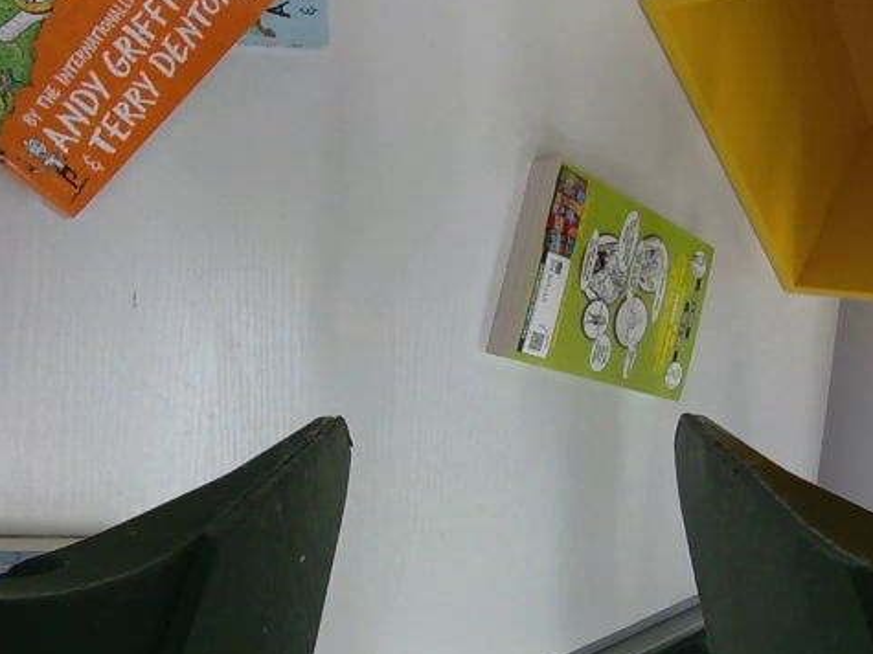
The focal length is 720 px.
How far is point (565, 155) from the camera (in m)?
0.49
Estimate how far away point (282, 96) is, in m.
0.35
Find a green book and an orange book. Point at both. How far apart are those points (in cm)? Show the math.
Green book: at (603, 287), depth ≈ 49.9 cm
Orange book: at (68, 19), depth ≈ 25.4 cm
Offset across the image ≈ 23.7 cm
Depth offset = 49.9 - 25.4 = 24.5 cm
Distance = √(offset across the image² + depth offset²) = √(23.7² + 24.5²) = 34.1 cm
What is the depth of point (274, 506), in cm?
10.5
